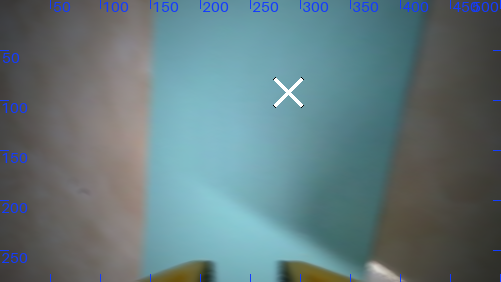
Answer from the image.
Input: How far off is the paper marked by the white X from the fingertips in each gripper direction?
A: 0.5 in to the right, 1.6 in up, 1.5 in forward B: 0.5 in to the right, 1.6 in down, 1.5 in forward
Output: A: 0.5 in to the right, 1.6 in up, 1.5 in forward
